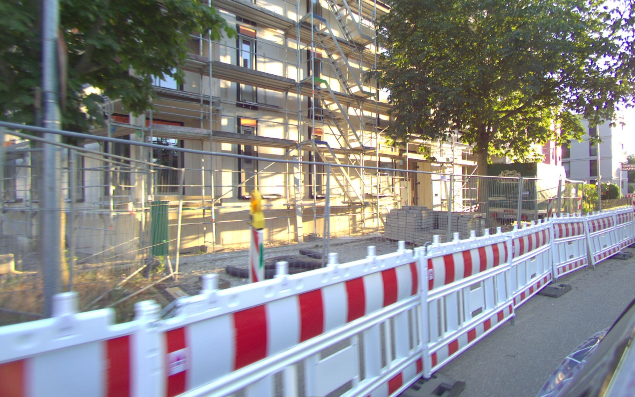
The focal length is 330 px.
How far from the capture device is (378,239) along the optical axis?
1090cm

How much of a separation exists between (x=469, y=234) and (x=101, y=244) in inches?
407

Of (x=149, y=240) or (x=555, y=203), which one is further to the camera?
(x=555, y=203)

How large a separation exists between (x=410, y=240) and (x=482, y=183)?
4757mm

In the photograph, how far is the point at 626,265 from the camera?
22.9 feet

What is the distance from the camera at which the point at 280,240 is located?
39.6 ft

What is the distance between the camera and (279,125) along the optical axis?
12.2 m

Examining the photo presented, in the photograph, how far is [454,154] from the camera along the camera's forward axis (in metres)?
19.8

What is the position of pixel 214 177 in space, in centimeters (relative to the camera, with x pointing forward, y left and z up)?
(1131, 340, 59)

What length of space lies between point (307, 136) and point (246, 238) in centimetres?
452

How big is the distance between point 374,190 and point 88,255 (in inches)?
440

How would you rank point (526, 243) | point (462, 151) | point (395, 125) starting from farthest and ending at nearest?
point (462, 151)
point (395, 125)
point (526, 243)

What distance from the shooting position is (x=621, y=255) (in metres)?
7.85

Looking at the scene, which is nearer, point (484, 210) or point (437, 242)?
point (437, 242)

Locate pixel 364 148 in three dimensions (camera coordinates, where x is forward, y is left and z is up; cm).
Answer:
(1299, -201, 175)

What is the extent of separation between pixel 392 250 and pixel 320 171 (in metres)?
5.30

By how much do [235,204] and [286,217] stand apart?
270cm

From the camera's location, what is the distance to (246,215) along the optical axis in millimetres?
11257

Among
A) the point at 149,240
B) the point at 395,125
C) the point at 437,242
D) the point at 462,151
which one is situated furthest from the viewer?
the point at 462,151

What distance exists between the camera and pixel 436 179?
18.5 meters

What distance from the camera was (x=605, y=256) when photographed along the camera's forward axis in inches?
282

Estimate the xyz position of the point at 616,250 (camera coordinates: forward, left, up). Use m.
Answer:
(7.67, -7.08, -1.26)

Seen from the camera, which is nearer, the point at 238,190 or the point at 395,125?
the point at 238,190
